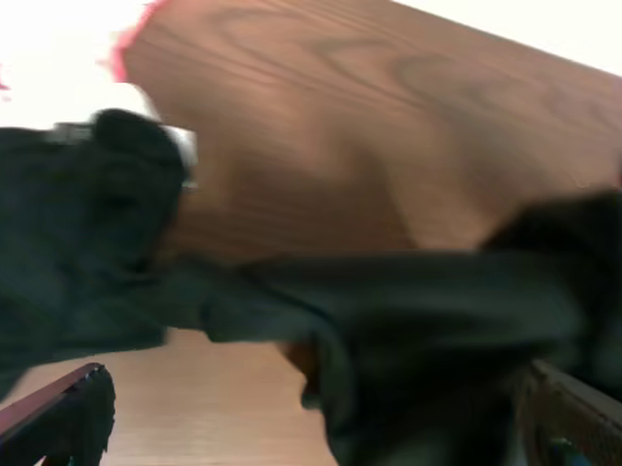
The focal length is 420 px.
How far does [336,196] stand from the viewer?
40.6 cm

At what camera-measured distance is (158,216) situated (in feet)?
1.049

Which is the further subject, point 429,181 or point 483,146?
point 483,146

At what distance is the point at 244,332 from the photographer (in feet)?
1.010

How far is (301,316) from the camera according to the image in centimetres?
30.3

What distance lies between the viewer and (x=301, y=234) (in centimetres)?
38.2

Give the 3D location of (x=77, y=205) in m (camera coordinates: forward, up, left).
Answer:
(0.266, 0.018, 0.150)

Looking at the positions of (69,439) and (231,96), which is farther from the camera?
(231,96)

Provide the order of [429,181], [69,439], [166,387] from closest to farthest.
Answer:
[69,439], [166,387], [429,181]

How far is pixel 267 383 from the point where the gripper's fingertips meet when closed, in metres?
0.257

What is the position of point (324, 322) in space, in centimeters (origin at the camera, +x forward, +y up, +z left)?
(30.4, -6.5, -1.0)

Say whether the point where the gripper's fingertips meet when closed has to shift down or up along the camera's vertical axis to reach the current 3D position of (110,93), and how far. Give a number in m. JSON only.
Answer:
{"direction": "up", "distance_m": 0.141}

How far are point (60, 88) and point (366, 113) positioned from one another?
283mm

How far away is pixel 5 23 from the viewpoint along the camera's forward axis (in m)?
0.304

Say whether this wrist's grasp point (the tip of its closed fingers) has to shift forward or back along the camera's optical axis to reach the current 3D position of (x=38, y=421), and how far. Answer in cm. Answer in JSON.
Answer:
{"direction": "back", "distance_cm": 2.5}

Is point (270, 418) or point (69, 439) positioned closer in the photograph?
point (69, 439)

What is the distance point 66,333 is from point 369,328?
0.204m

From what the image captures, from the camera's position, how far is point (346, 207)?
1.336 ft

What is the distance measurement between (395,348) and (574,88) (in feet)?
1.712

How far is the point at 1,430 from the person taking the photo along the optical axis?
6.4 centimetres

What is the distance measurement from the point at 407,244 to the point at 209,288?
0.210 metres

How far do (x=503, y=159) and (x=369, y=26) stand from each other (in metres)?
0.223

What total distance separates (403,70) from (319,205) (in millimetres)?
209

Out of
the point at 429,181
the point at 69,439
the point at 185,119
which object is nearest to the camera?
the point at 69,439

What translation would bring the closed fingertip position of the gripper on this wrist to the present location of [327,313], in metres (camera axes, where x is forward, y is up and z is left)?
(0.207, -0.024, -0.014)

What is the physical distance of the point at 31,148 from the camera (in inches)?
10.41

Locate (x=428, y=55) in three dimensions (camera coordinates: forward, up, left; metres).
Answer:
(0.508, 0.215, -0.141)
